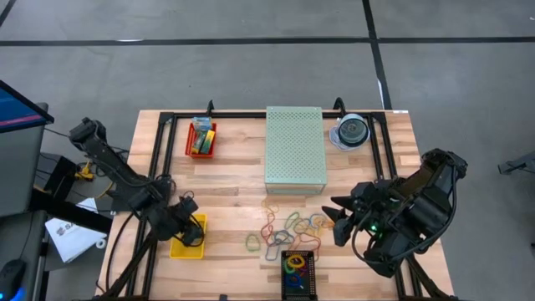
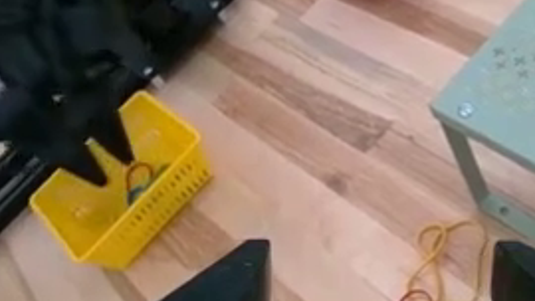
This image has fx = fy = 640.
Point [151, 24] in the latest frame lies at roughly 28.6 in from the camera.
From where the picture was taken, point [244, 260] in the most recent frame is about 3.8 in away.
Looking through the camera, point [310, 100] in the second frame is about 24.7 in away.
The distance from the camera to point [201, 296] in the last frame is 3.3 in.
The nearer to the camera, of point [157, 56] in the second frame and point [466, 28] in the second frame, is point [466, 28] in the second frame.
